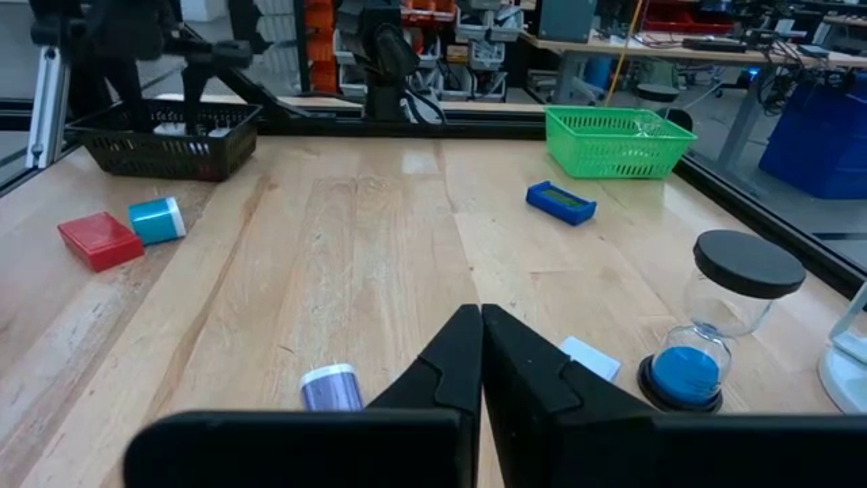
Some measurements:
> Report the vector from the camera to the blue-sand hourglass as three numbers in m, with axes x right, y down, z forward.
(0.143, 0.012, 0.200)
